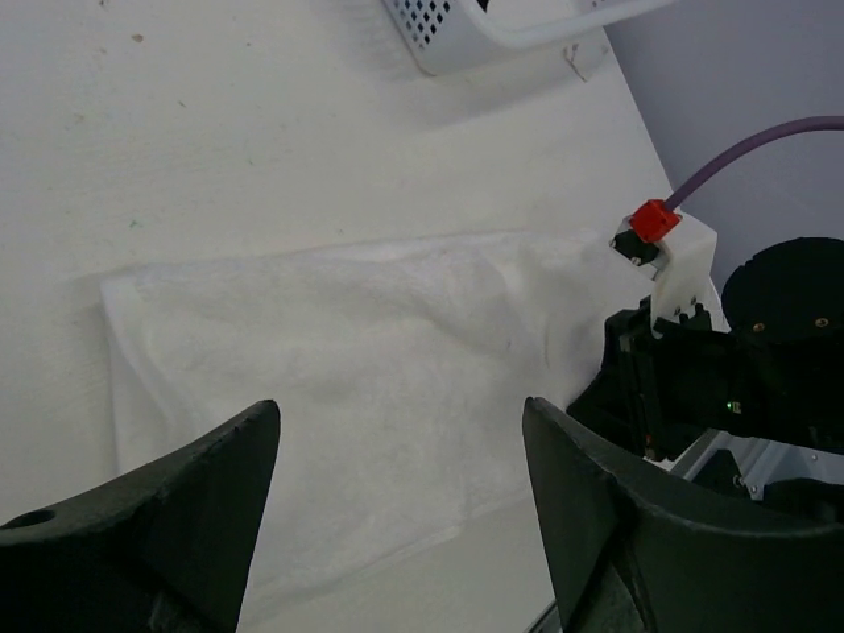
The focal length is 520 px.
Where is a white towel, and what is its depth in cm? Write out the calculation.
Location: (400, 352)
Edge pixels: (371, 244), (402, 556)
Apparent span = √((402 - 371)² + (556 - 244)²) = 314 px
Actual span ≈ 22.2 cm
Distance from the camera = focal length × actual span / apparent span = 520 × 22.2 / 314 = 36.8 cm
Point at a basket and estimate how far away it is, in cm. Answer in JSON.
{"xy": [452, 36], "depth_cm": 38.6}
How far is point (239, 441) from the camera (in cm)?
11.5
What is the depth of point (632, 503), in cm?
7.6
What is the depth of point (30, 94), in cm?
28.6
